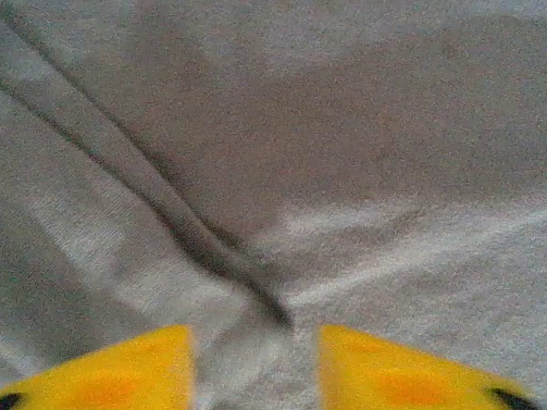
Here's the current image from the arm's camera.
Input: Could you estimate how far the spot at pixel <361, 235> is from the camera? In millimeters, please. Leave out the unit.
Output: 131
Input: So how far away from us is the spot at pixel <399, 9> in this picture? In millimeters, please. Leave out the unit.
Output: 108
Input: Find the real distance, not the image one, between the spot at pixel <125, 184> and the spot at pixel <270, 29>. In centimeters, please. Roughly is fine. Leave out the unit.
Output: 6
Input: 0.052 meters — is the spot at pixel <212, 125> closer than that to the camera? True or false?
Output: False
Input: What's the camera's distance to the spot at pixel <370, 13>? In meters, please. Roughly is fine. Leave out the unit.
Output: 0.11
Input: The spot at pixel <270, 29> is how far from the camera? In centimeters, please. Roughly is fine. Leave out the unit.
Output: 11
